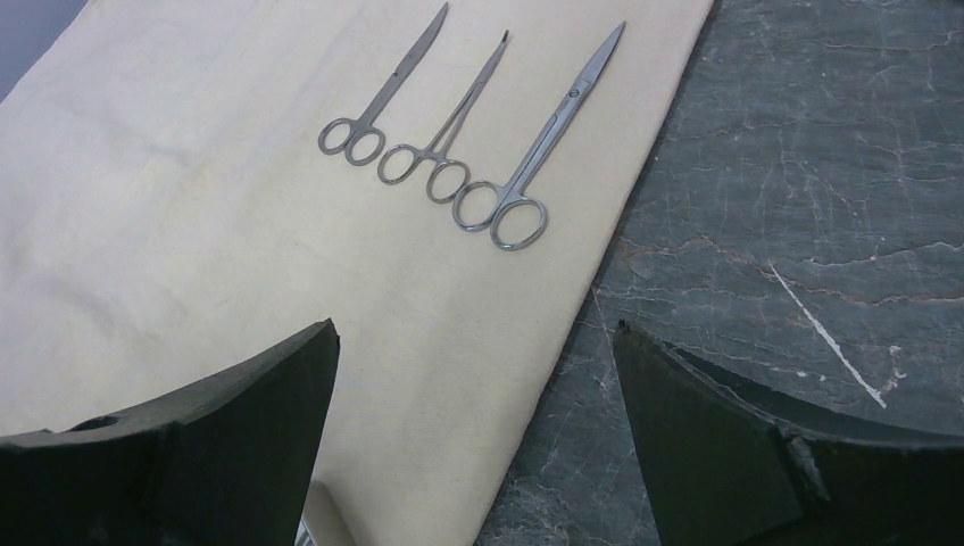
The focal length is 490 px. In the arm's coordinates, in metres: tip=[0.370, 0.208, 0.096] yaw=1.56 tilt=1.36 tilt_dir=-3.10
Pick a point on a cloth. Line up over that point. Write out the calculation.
Cloth: at (199, 236)
Where the gripper would land: (525, 392)
Gap right in the picture ≈ -0.213 m
Gap up in the picture ≈ 0.117 m
Picture right, in the arm's axes = (cos(yaw), sin(yaw)) = (cos(1.56), sin(1.56)) = (0.011, 1.000)
Picture up, in the arm's axes = (-sin(yaw), cos(yaw)) = (-1.000, 0.011)
Move = gap right × picture right + gap up × picture up = -0.213 × (0.011, 1.000) + 0.117 × (-1.000, 0.011) = (-0.119, -0.212) m
Target = tip + move = (0.370, 0.208) + (-0.119, -0.212) = (0.251, -0.004) m
Length of the move = √((-0.119)² + (-0.212)²) = 0.243 m
Lined up to begin with (within 0.02 m)? 0.243 ≥ 0.02, so no
